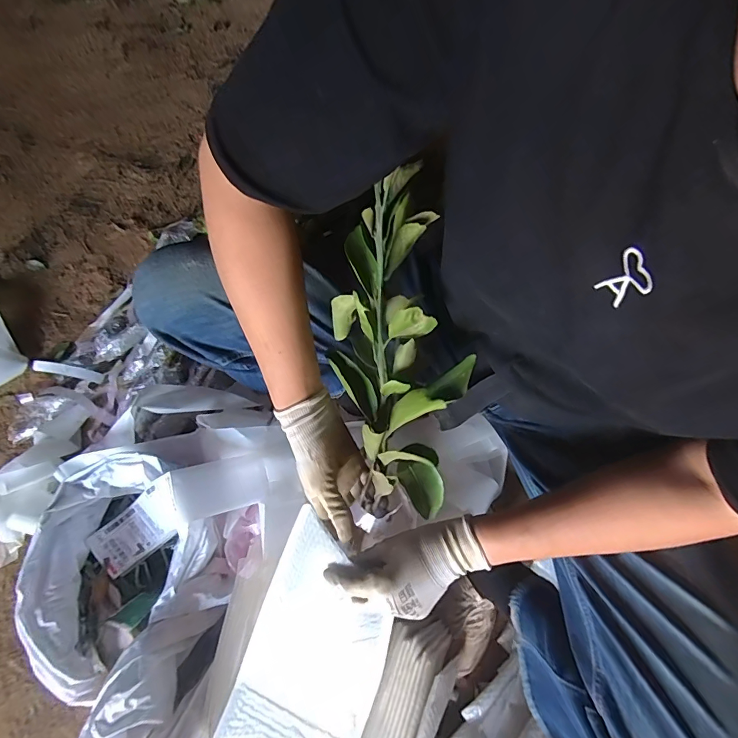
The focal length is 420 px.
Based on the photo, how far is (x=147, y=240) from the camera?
0.900m

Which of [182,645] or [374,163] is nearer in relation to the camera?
[374,163]

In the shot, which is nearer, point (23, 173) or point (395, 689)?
point (395, 689)

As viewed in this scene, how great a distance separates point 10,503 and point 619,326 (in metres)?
0.905

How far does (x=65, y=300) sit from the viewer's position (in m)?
0.861

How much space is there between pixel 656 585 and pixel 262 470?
487 millimetres

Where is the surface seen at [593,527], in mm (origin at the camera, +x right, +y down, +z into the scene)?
(204, 145, 384)

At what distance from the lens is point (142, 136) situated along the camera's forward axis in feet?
3.135

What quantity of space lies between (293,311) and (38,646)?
1.910 feet

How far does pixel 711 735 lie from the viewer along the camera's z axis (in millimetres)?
332

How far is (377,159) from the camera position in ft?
0.969

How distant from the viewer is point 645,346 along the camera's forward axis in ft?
0.817

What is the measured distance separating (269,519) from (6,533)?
48.6 centimetres

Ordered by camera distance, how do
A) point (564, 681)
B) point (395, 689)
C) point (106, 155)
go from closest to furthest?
point (564, 681) → point (395, 689) → point (106, 155)

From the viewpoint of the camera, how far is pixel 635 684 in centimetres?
37.4

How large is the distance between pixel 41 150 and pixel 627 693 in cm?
136.0

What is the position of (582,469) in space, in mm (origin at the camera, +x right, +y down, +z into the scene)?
(224, 105, 443)

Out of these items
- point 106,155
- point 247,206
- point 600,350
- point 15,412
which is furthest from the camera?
point 106,155

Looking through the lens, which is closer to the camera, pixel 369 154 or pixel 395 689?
pixel 369 154

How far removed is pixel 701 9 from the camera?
144 mm

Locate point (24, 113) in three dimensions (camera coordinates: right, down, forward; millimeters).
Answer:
(-782, -580, 958)

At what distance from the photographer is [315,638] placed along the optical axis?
0.513 metres

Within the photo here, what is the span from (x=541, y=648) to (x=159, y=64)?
1364mm
